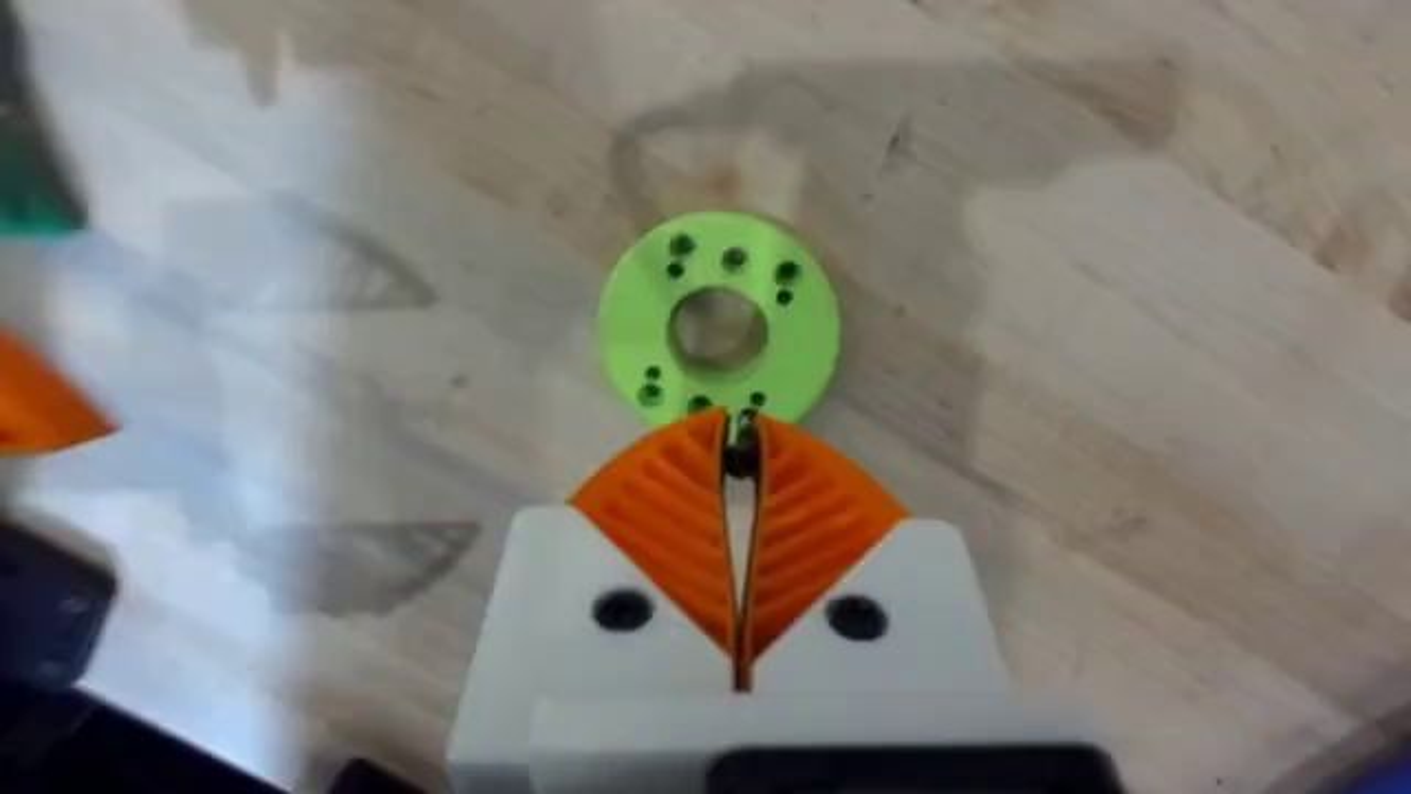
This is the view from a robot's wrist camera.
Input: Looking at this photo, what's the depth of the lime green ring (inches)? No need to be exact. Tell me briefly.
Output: The camera sees the lime green ring at a depth of 11 inches.
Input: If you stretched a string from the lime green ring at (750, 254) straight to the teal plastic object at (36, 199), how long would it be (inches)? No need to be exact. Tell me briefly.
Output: The lime green ring at (750, 254) and the teal plastic object at (36, 199) are 11 inches apart.
